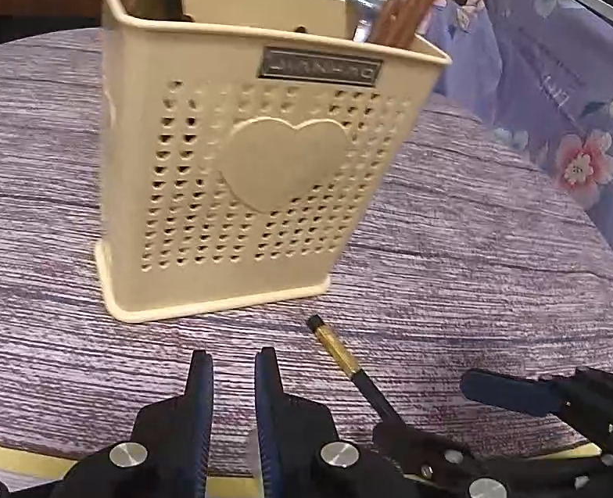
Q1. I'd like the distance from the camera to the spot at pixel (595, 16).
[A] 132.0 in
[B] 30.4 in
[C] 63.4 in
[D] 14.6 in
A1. B

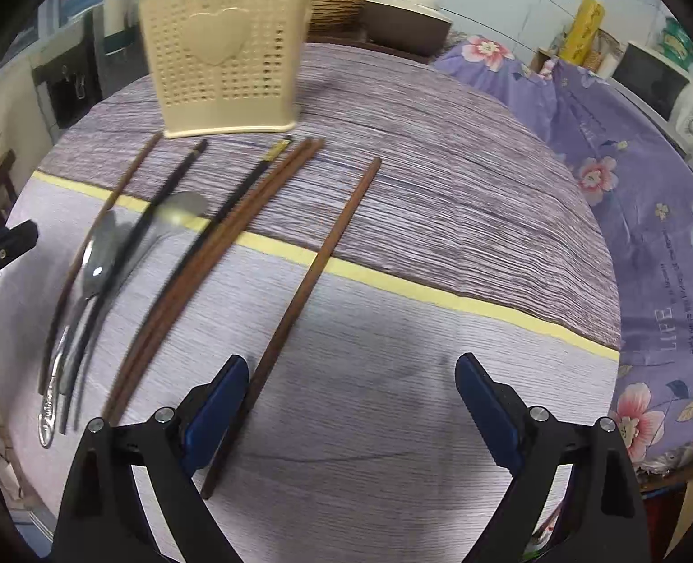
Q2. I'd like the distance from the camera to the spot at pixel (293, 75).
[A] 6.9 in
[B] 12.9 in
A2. A

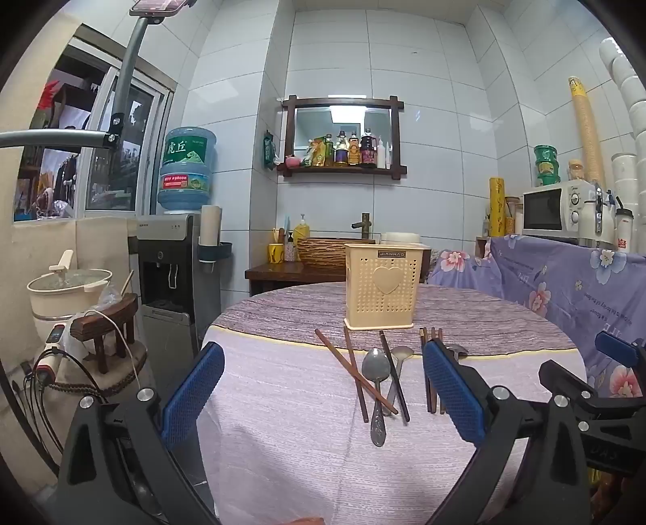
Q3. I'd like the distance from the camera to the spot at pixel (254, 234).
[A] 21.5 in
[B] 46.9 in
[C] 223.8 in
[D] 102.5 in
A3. B

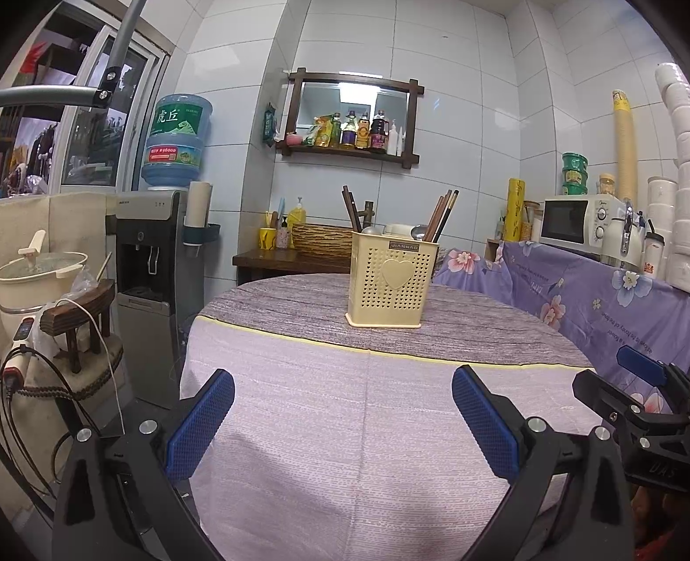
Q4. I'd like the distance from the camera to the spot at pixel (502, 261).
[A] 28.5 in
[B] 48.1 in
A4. B

